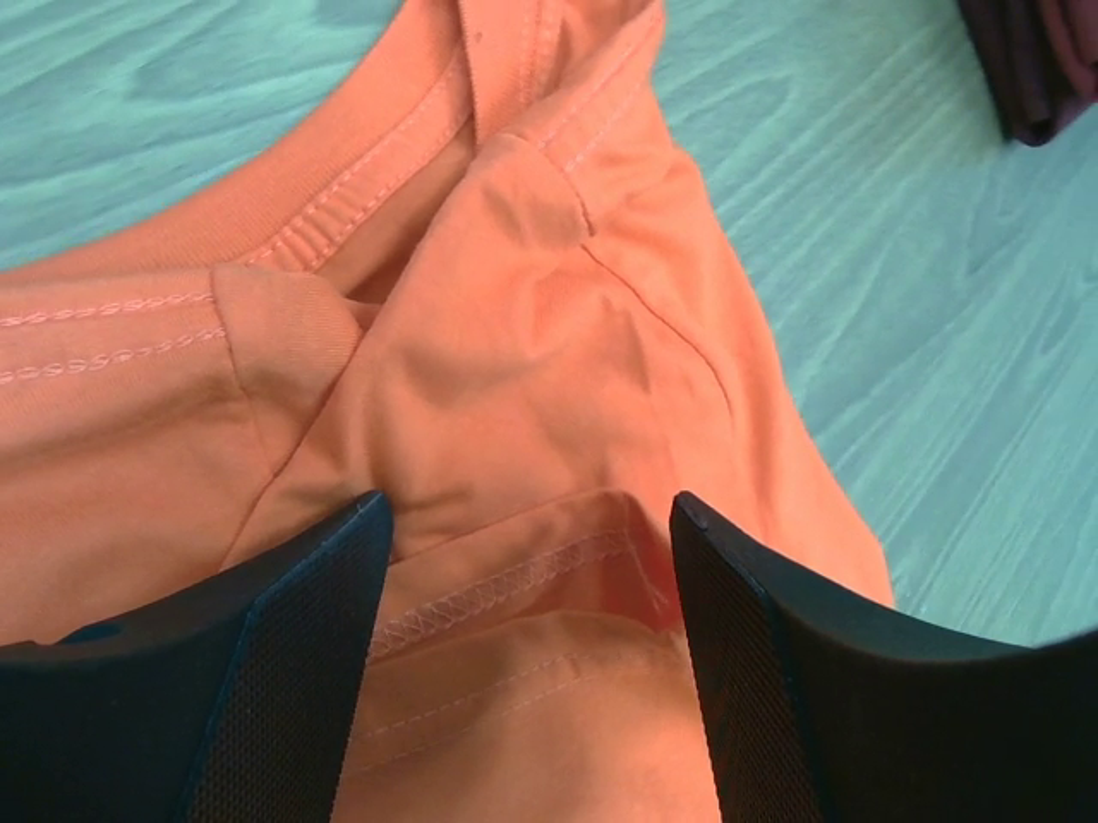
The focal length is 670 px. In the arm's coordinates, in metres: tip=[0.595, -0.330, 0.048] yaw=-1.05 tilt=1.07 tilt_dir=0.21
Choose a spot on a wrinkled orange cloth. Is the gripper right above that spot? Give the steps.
Wrinkled orange cloth: pixel (467, 300)
Going straight down, the gripper lands at: (512, 504)
Error right in the picture ≈ -0.015 m
Error up in the picture ≈ 0.043 m
Picture right, in the arm's axes = (cos(yaw), sin(yaw)) = (cos(-1.05), sin(-1.05)) = (0.498, -0.867)
Picture up, in the arm's axes = (-sin(yaw), cos(yaw)) = (0.867, 0.498)
Move = error right * picture right + error up * picture up = -0.015 * (0.498, -0.867) + 0.043 * (0.867, 0.498) = (0.030, 0.034) m
Target = tip + move = (0.595, -0.330) + (0.030, 0.034) = (0.625, -0.296) m
Distance to move = sqrt(0.030^2 + 0.034^2) = 0.045 m
Lined up (within 0.02 m)? 0.045 >= 0.02, so no
